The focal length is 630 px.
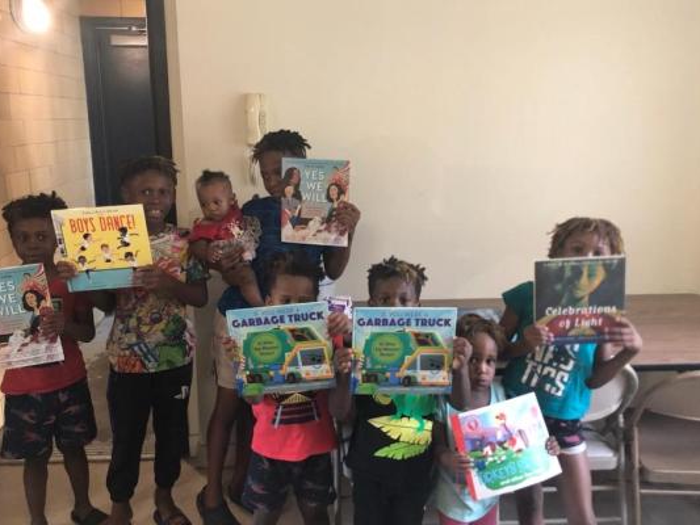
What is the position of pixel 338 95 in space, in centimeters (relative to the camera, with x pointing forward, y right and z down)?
(266, -5, -71)

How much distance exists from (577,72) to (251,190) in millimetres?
1494

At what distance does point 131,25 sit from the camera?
171 inches

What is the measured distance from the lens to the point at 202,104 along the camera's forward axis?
262 centimetres

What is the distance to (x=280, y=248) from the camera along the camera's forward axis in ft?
7.36

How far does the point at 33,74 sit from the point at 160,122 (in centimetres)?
143

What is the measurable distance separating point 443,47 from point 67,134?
8.79 feet

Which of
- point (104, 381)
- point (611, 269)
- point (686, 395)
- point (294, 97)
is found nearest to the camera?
point (611, 269)

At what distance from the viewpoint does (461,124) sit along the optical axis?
8.94ft

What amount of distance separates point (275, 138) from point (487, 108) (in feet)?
3.28

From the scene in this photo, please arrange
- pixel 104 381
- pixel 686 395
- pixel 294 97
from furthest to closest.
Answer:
pixel 104 381, pixel 294 97, pixel 686 395

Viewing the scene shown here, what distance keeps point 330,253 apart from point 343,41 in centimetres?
93

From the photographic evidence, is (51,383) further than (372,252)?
No

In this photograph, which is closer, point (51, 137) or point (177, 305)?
point (177, 305)

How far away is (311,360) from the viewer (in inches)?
68.3

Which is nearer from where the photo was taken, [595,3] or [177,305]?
[177,305]

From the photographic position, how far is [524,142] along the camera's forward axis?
2761 millimetres

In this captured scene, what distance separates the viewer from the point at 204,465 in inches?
113

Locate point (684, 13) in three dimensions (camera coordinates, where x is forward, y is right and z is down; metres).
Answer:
(2.69, 1.43, -1.06)

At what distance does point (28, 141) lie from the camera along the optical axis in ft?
11.3

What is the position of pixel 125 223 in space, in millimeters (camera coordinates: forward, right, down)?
(1915, -690, -119)

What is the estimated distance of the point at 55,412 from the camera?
2168 millimetres

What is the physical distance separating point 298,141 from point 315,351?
902mm
